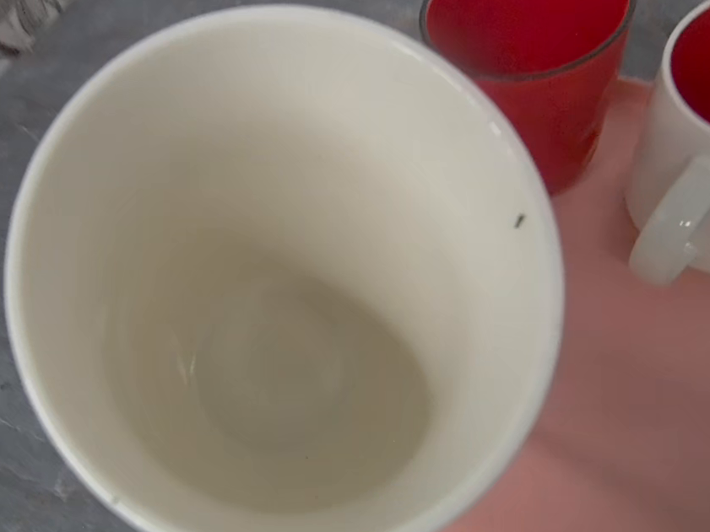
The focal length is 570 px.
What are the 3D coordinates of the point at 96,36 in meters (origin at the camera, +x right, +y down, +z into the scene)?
(-0.227, -0.187, 0.489)

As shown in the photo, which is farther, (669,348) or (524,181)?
(669,348)

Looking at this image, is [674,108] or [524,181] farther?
[674,108]

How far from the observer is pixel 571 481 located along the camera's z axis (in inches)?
9.59

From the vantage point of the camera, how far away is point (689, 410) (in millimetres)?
250

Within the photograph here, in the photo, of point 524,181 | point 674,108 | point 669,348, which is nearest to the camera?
point 524,181

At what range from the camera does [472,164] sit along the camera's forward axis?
8.5 cm

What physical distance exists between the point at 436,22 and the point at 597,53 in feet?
0.244

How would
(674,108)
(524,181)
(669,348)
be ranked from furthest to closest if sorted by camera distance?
1. (669,348)
2. (674,108)
3. (524,181)

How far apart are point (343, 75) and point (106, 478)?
2.44 inches

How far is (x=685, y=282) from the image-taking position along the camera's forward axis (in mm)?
277

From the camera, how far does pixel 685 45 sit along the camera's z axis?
9.83 inches

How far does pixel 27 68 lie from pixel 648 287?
505 mm

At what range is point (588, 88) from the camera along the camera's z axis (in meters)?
0.253

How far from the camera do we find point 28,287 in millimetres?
71

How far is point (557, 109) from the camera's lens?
25.5 cm

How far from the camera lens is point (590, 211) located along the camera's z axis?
30.5 cm

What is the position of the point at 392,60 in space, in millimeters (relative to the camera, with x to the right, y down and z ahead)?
(5, -27, 83)

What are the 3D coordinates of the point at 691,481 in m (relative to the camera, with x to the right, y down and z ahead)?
(0.131, 0.081, 0.236)

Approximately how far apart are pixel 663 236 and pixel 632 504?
0.100 metres

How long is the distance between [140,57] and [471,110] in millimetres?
46
